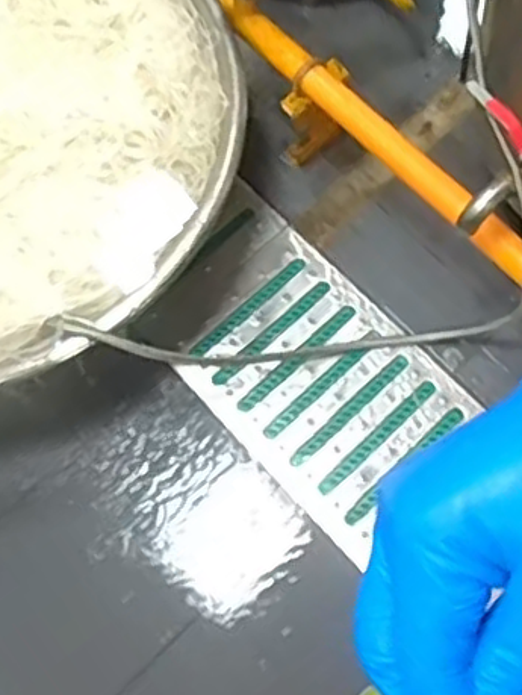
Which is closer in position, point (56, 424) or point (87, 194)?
point (87, 194)

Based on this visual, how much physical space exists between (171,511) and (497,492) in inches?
44.40

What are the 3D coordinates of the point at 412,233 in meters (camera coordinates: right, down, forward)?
(0.252, -0.189, 1.476)

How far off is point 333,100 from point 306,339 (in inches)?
14.42

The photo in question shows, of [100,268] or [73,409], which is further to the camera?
[73,409]

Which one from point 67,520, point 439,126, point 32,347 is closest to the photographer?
point 32,347

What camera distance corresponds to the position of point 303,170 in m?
1.493

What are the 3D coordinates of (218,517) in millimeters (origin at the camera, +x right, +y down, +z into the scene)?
(-60, 243, 1321)

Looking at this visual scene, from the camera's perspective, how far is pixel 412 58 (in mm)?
1578

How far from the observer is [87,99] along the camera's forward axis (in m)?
1.301

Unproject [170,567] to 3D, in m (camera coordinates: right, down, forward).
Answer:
(-0.127, 0.309, 1.306)

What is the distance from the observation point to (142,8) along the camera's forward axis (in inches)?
53.38

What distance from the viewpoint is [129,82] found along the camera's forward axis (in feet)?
4.307

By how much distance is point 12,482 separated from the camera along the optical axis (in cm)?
136.4

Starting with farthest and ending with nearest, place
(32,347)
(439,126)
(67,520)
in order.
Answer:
(439,126) > (67,520) > (32,347)

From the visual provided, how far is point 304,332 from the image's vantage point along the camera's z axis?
1.394 metres

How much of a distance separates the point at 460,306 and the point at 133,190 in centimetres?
58.7

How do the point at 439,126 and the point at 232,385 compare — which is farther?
the point at 439,126

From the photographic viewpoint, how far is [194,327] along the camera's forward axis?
1.394 m

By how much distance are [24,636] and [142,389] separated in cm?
37.4

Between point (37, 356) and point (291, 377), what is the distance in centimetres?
37.8

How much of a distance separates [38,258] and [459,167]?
29.13 inches

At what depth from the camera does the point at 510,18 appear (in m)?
1.133
